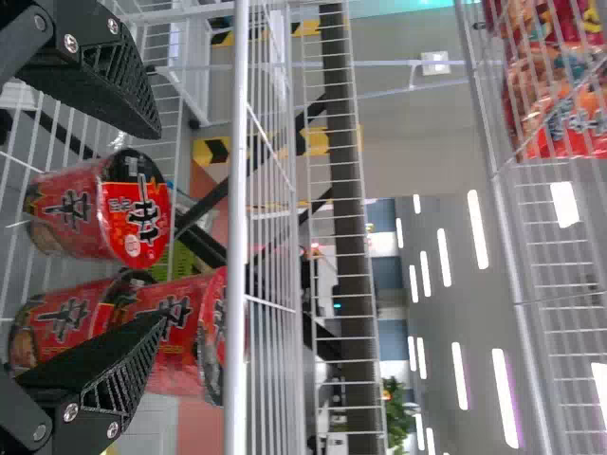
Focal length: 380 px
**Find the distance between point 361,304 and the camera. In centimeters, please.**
About 47.5 centimeters.

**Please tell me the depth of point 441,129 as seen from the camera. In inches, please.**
That's 64.0 inches.

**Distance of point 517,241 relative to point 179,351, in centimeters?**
Roughly 41.3 centimeters.

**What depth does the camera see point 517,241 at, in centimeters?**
Somewhere near 46.8 centimeters.

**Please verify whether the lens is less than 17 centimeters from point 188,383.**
No

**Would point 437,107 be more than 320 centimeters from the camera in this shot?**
No

